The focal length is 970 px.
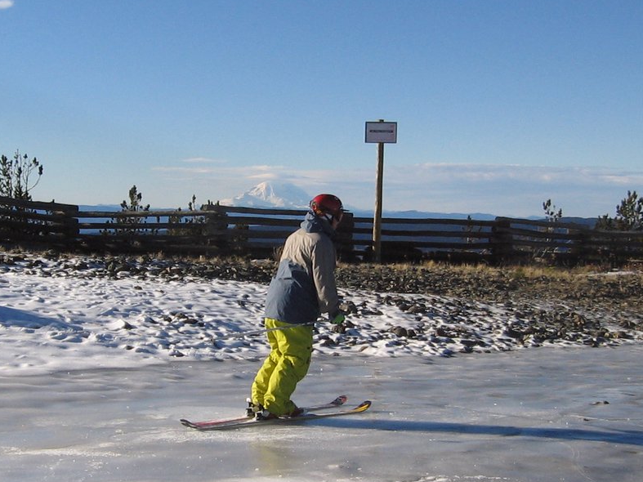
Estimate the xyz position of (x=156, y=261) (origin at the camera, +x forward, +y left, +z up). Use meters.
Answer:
(18.05, 3.06, -0.40)

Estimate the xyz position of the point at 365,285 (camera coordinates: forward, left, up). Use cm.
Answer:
(1676, -76, -78)

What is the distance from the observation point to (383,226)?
2522 centimetres

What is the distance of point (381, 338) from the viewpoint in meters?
12.4

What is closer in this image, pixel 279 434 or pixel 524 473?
pixel 524 473

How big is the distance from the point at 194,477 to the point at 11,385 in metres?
3.84

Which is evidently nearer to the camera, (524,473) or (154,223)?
(524,473)

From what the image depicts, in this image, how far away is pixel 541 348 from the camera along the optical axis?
1277cm

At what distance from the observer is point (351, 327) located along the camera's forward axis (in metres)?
13.0

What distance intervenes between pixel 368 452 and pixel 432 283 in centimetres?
1144

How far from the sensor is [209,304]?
13.7 meters

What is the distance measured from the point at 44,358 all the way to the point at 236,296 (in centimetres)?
455

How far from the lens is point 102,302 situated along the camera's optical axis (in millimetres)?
13135

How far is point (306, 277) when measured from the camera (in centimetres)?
746

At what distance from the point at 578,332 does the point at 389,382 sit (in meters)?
5.27

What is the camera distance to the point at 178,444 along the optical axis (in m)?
6.57

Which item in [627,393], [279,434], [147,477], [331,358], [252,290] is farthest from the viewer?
[252,290]

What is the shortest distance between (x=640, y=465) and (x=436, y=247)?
61.7 ft

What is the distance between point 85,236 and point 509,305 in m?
11.0

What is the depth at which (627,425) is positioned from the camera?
7.45 metres

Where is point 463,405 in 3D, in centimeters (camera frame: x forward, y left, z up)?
(829, -122, -142)

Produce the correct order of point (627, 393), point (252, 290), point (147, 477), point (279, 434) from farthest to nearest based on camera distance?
point (252, 290) → point (627, 393) → point (279, 434) → point (147, 477)

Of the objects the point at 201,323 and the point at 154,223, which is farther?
the point at 154,223
